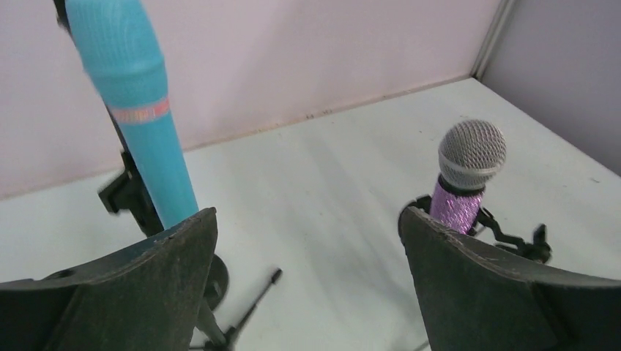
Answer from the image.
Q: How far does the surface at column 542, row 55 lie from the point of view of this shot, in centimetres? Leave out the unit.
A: 73.3
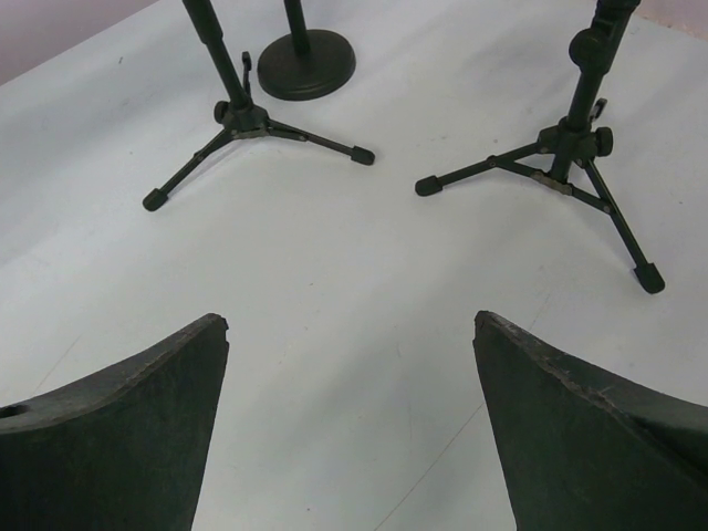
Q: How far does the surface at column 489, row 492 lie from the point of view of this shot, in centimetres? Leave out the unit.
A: 28.6
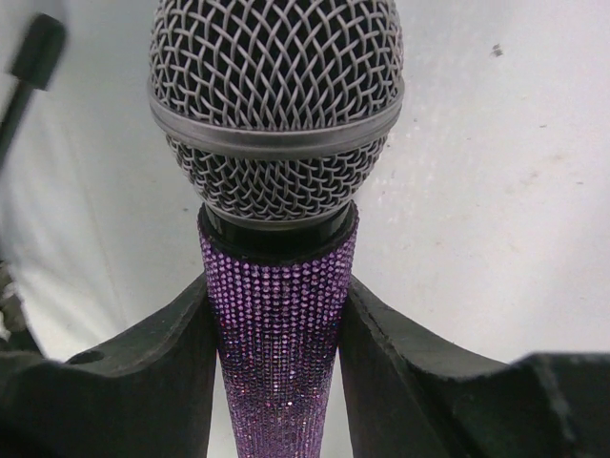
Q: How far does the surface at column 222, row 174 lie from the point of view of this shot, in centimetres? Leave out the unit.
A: 7.6
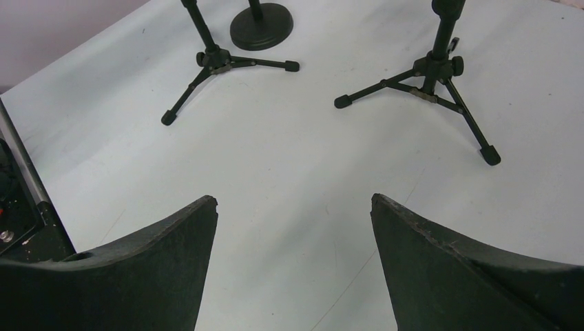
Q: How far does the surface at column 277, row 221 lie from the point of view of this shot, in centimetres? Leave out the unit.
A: 33.3
